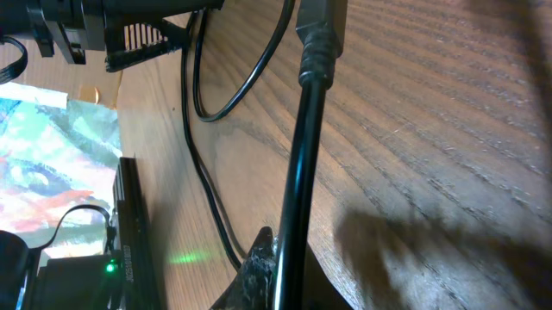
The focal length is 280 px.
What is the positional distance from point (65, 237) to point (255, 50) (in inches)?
38.33

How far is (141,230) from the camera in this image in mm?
320

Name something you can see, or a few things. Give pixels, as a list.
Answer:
- black cable (302, 155)

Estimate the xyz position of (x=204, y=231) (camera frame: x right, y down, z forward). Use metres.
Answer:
(-0.048, 0.055, 0.197)

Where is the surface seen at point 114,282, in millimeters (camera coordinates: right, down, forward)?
(-150, 122, 262)

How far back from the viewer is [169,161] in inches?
11.15

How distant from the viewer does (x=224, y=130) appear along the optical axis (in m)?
0.192

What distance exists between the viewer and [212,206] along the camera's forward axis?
18.8cm

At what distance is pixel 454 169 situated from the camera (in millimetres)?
76

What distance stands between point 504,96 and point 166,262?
269mm

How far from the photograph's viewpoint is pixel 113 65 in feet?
0.790

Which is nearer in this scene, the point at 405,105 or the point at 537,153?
the point at 537,153

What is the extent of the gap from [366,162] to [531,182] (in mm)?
44

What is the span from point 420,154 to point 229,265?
0.125m

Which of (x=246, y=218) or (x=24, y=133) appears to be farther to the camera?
(x=24, y=133)

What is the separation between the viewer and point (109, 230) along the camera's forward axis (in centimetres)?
32.6

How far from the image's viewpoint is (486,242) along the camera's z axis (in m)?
0.068

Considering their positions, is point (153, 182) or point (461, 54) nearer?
point (461, 54)
